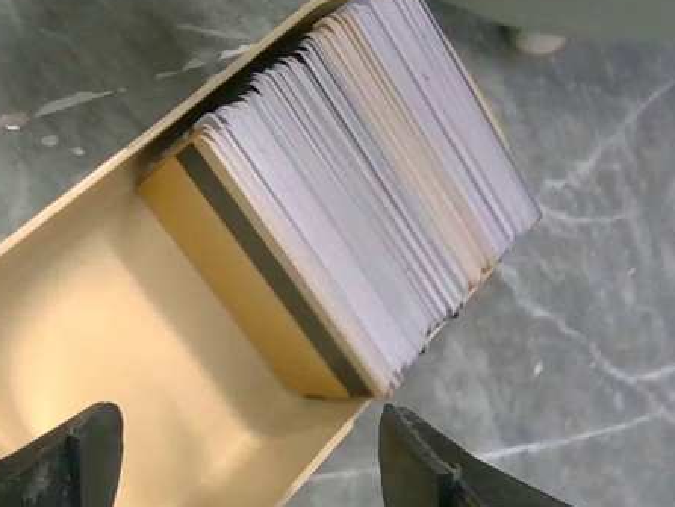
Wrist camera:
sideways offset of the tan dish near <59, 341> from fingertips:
Left: 0.059 meters.
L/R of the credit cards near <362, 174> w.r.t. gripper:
Right.
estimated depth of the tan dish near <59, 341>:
0.199 meters.
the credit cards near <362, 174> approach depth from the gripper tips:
0.066 meters.
